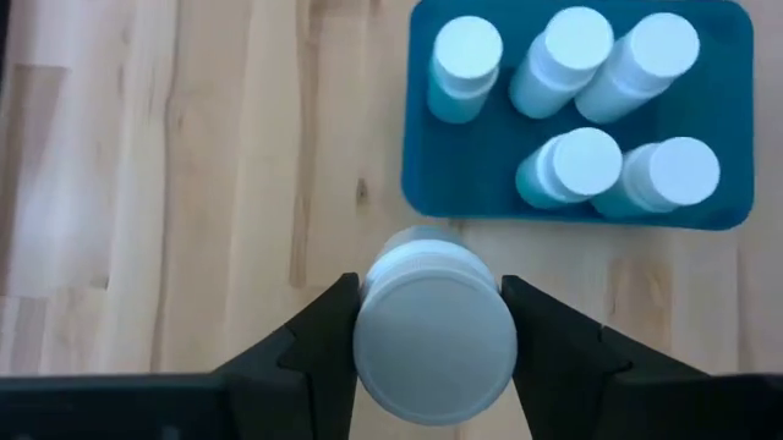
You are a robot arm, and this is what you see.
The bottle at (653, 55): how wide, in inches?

Around 1.5 inches.

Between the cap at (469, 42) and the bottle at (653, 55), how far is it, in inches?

Around 3.8 inches.

